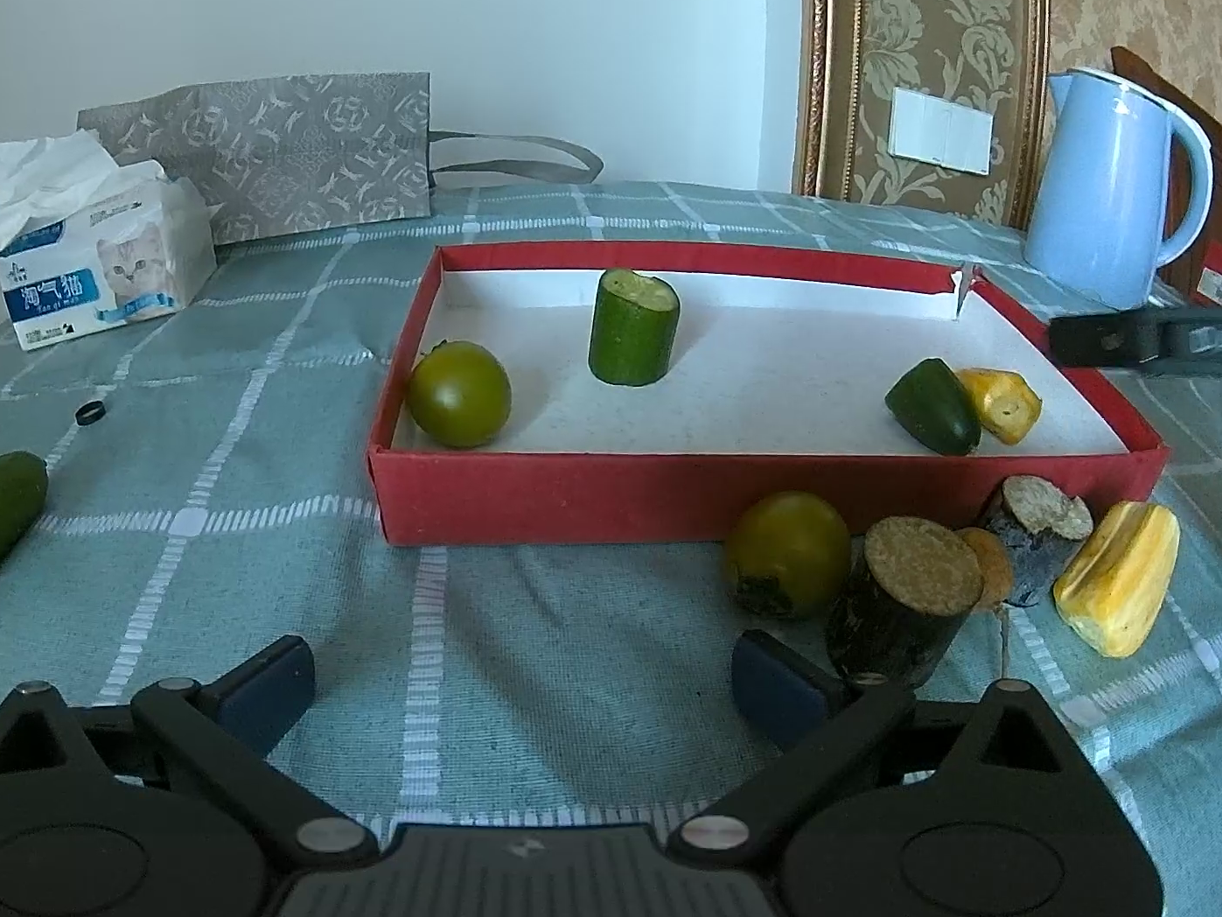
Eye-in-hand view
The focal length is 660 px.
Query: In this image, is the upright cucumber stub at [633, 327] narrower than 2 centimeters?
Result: no
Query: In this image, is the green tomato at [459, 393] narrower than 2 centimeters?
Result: no
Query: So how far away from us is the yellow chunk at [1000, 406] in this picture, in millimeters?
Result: 217 millimeters
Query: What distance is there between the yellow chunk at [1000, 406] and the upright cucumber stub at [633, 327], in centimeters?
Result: 15.9 centimeters
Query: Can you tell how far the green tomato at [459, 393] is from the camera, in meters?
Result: 0.215 meters
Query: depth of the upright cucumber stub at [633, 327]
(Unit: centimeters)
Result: 24.6 centimeters
